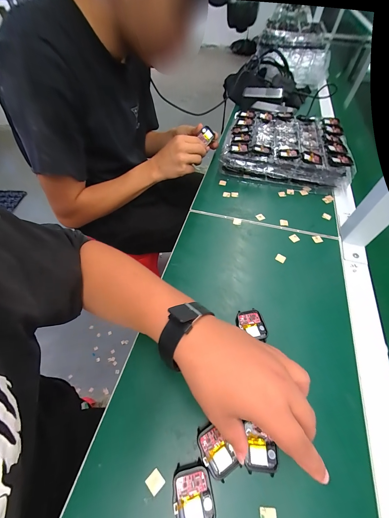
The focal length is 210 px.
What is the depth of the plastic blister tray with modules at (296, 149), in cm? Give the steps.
Endpoints: (221, 150), (354, 165)
Physical size ≈ 34.9 cm
Size in the image = √((354 − 221)² + (165 − 150)²) = 134 px
Depth = focal length × physical size ÷ size in the image = 210 × 34.9 ÷ 134 = 54.7 cm
